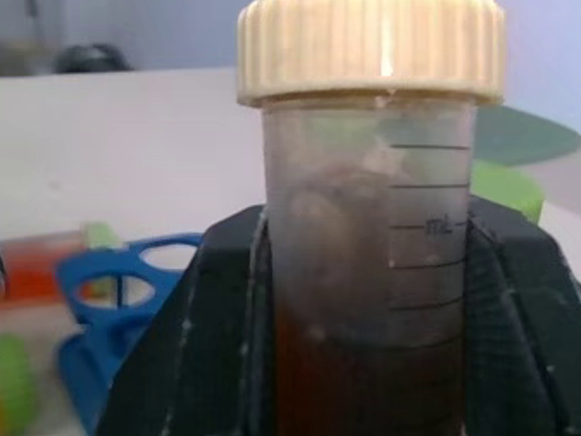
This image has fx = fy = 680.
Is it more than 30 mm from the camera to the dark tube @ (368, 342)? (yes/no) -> Yes.
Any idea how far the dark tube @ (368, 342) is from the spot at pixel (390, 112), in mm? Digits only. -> 26
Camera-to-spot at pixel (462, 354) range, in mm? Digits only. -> 84
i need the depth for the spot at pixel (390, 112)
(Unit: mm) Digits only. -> 74
